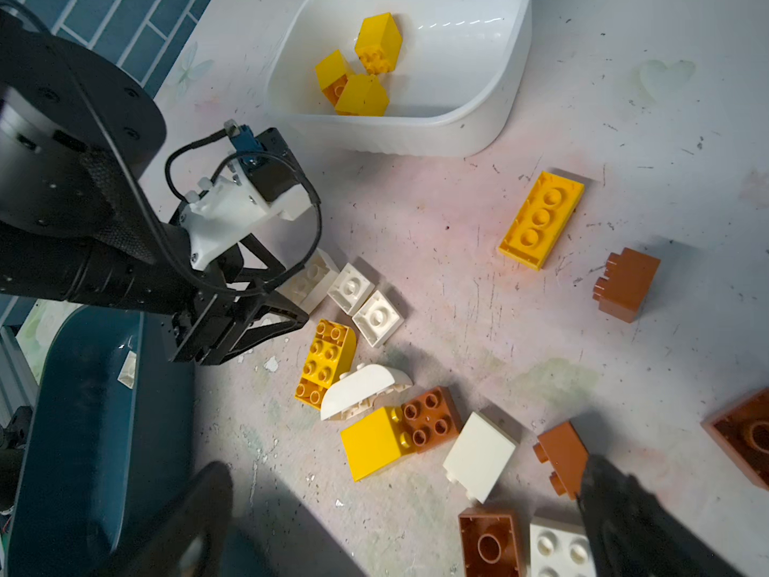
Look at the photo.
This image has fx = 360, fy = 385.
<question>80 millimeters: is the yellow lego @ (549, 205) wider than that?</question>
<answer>no</answer>
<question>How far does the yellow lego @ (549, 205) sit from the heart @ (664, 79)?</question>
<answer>Approximately 122 millimeters.</answer>
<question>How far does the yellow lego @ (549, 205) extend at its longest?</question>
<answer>It comes to about 67 millimeters.</answer>
